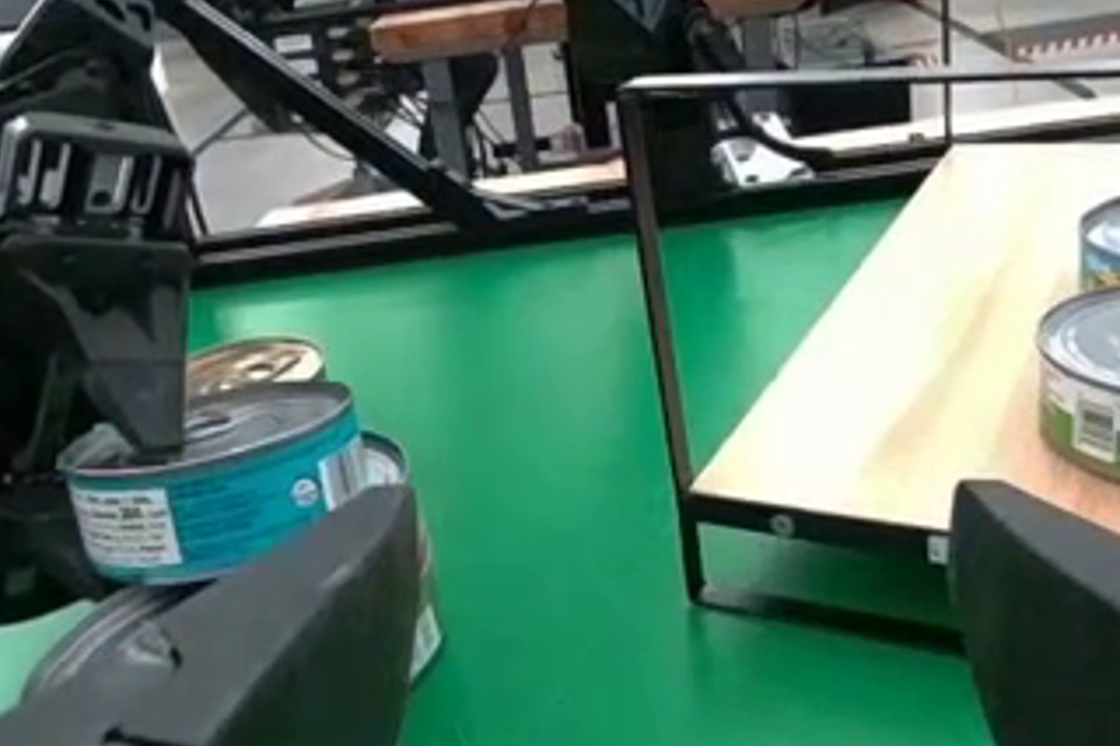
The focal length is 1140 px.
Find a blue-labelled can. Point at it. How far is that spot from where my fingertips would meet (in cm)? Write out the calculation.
Where the fingertips would meet: pixel (687, 530), depth ≈ 10.9 cm
Blue-labelled can: pixel (180, 516), depth ≈ 28.7 cm
Ahead = object depth − fingertip depth = 28.7 − 10.9 = 17.8 cm
Right of the fingertips ≈ -11.1 cm
Down from the fingertips ≈ 2.7 cm
Distance = √(ahead² + right² + down²) = √(17.8² + (-11.1)² + 2.7²) = 21.2 cm
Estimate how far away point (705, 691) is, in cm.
34.9
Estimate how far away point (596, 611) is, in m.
0.40
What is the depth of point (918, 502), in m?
0.34
